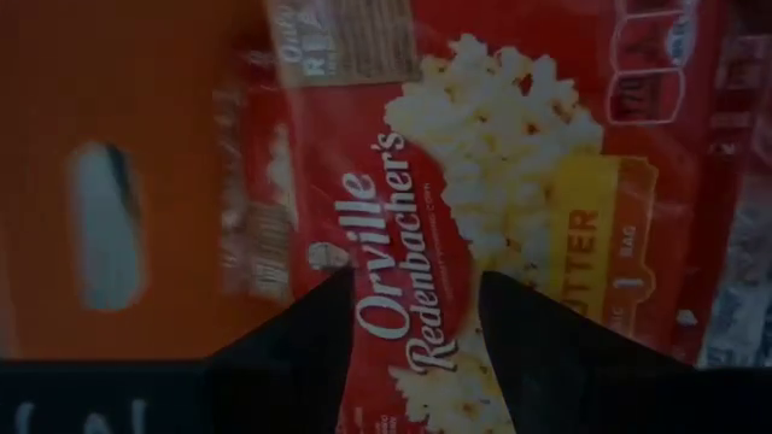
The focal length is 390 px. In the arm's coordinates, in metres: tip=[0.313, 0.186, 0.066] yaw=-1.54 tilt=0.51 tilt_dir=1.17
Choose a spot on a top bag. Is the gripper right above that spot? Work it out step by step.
Top bag: at (484, 181)
Spot straight below the gripper: (424, 288)
Offset right in the picture: about 0.016 m
Offset up in the picture: about 0.031 m
Picture right, in the arm's axes = (cos(yaw), sin(yaw)) = (cos(-1.54), sin(-1.54)) = (0.031, -1.000)
Picture up, in the arm's axes = (-sin(yaw), cos(yaw)) = (1.000, 0.031)
Move = offset right * picture right + offset up * picture up = 0.016 * (0.031, -1.000) + 0.031 * (1.000, 0.031) = (0.031, -0.015) m
Goal = tip + move = (0.313, 0.186) + (0.031, -0.015) = (0.344, 0.171) m
Length of the move = sqrt(0.031^2 + (-0.015)^2) = 0.034 m
Lined up (within 0.02 m)? 0.034 >= 0.02, so no
